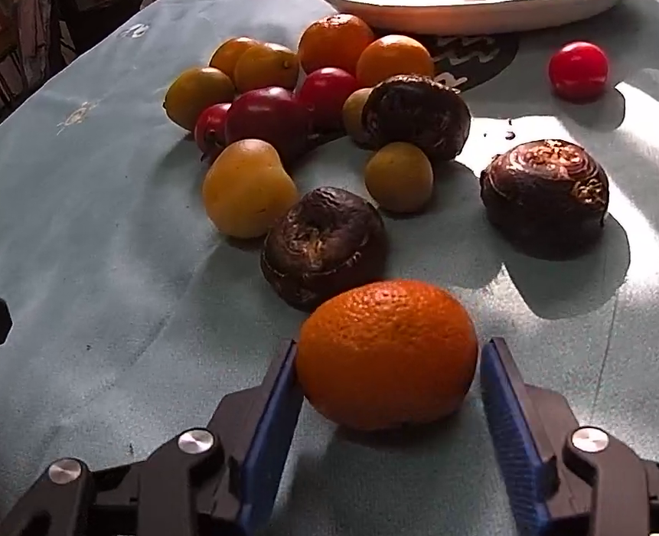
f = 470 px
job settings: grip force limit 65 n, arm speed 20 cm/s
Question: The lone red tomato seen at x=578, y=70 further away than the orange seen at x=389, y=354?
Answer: Yes.

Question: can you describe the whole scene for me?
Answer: a gripper has its two jaws on either side of an orange citrus fruit on a cloth-covered table. behind it are a few dark brown, round, wrinkled items and a cluster of red, yellow and orange produce. a small red one sits apart on the right, and the edge of a white dish shows at the top.

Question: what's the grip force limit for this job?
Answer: 65 n

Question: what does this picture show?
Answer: it shows a gripper at an orange citrus fruit, with assorted colourful produce and some dark brown round things behind it.

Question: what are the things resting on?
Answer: a table with a bluish-green cloth

